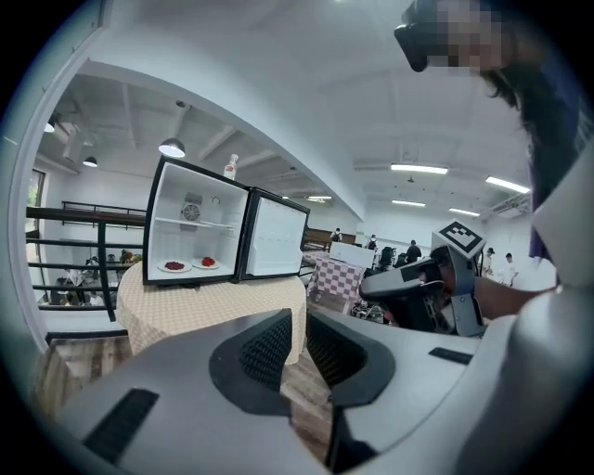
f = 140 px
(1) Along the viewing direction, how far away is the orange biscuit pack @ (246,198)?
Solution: No orange biscuit pack visible.
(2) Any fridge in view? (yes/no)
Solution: Yes.
